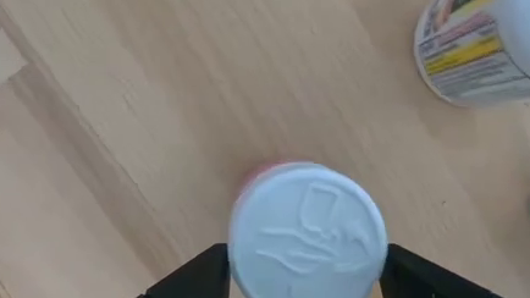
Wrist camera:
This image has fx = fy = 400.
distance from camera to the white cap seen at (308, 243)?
3.8 in.
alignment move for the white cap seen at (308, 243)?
Left by 0.1 in, then up by 0.4 in.
